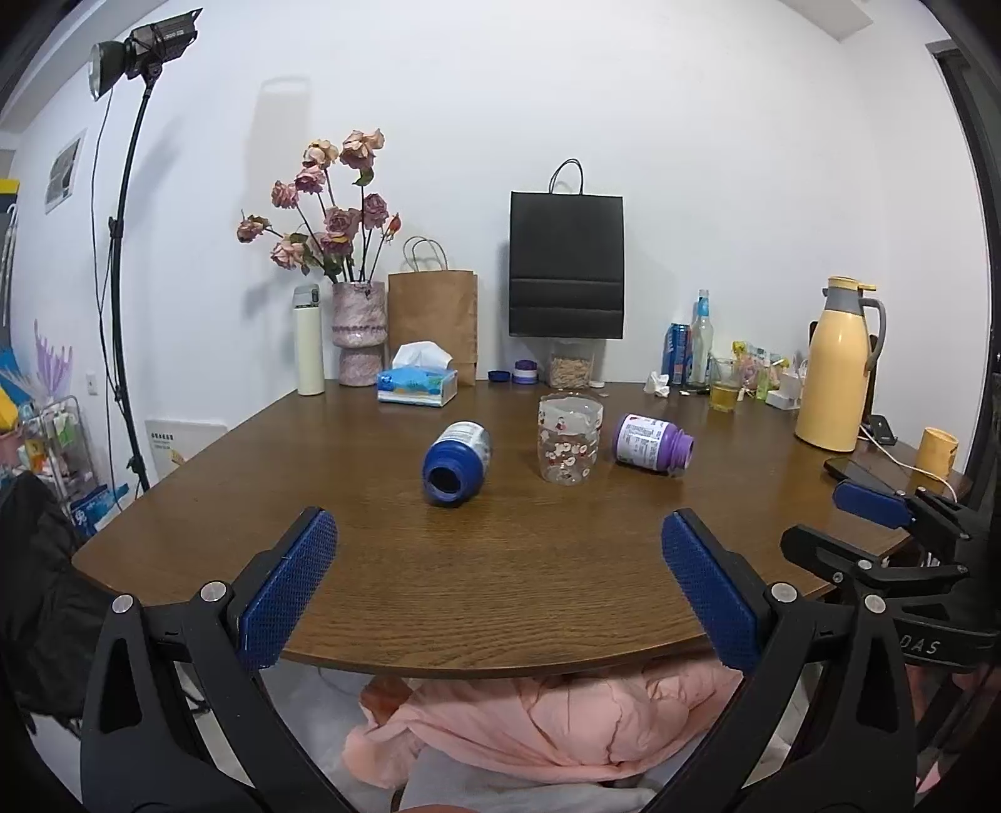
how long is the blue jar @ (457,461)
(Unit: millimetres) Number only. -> 91
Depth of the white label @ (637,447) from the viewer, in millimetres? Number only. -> 450
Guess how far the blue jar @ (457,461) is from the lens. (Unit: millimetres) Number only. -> 361
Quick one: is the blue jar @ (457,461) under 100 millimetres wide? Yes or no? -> Yes.
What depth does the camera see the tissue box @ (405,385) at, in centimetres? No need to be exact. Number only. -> 70
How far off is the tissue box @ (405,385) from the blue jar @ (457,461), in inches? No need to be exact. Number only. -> 15
